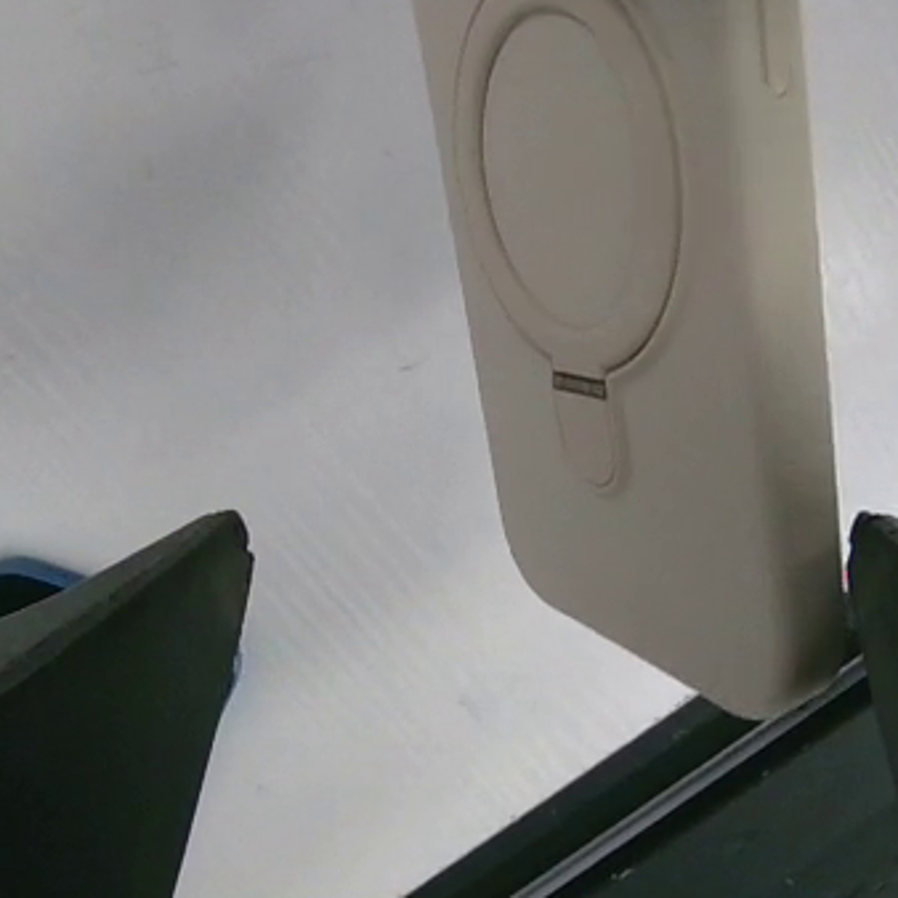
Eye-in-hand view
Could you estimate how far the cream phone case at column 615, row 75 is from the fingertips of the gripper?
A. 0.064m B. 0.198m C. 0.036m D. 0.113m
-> A
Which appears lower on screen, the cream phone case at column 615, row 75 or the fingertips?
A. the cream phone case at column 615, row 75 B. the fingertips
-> B
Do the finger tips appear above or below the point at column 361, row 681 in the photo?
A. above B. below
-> A
